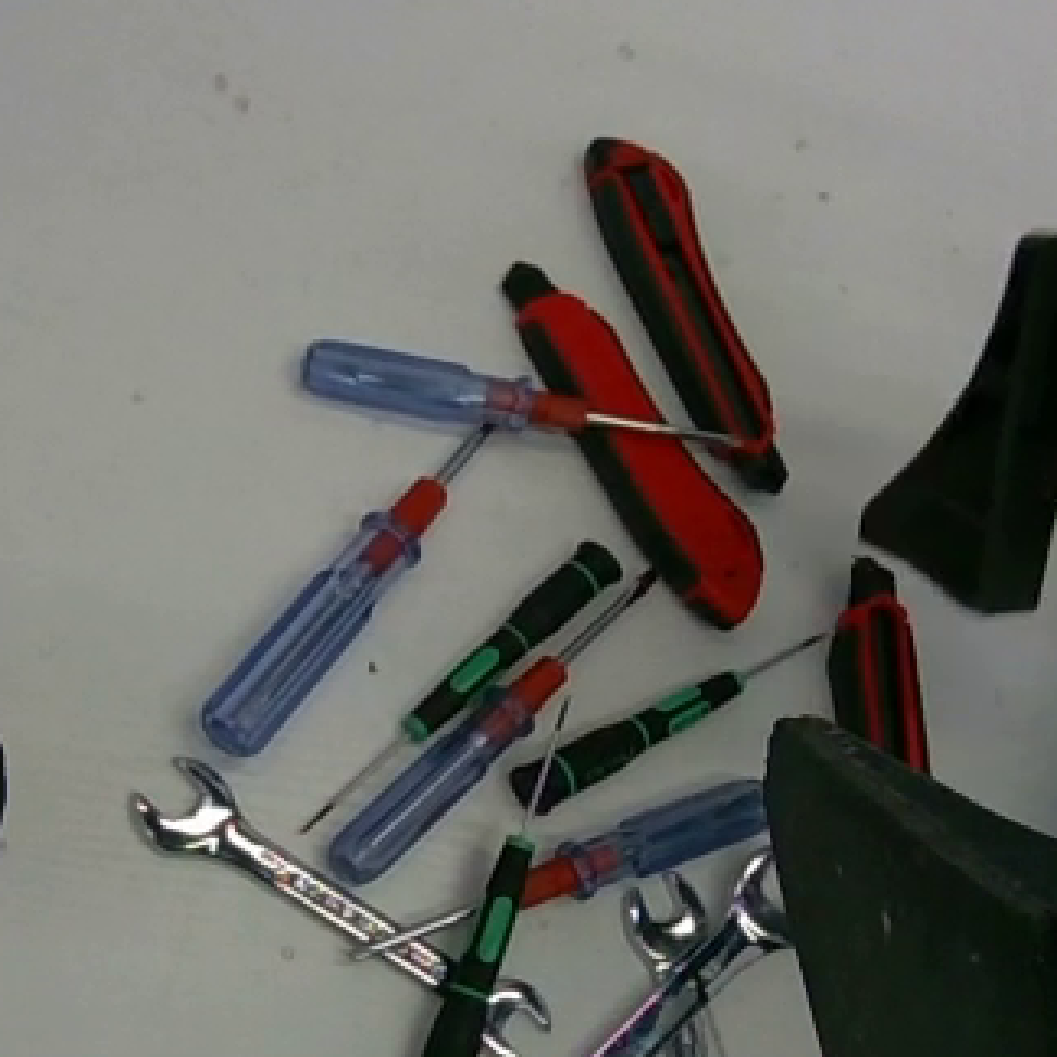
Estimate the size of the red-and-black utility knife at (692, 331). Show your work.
Physical size ≈ 14.9 cm
Opposite edges: (616, 143), (755, 484)
Apparent size = √((755 − 616)² + (484 − 143)²) = 368 px
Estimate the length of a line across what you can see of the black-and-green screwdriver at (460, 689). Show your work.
Physical size ≈ 14.2 cm
Opposite edges: (308, 831), (607, 554)
Apparent size = √((607 − 308)² + (831 − 554)²) = 408 px
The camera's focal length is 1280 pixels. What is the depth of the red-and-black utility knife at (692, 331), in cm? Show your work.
Distance = focal length × physical size ÷ apparent size = 1280 × 14.9 ÷ 368 = 51.8 cm
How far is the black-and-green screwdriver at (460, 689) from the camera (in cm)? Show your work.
Distance = focal length × physical size ÷ apparent size = 1280 × 14.2 ÷ 408 = 44.5 cm
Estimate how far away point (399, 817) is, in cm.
39.8
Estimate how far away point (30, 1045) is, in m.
0.358
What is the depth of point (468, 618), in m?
0.441
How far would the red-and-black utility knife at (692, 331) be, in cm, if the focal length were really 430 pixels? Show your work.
Distance = focal length × physical size ÷ apparent size = 430 × 14.9 ÷ 368 = 17.4 cm
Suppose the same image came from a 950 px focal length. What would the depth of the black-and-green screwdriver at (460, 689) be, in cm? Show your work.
Distance = focal length × physical size ÷ apparent size = 950 × 14.2 ÷ 408 = 33.1 cm
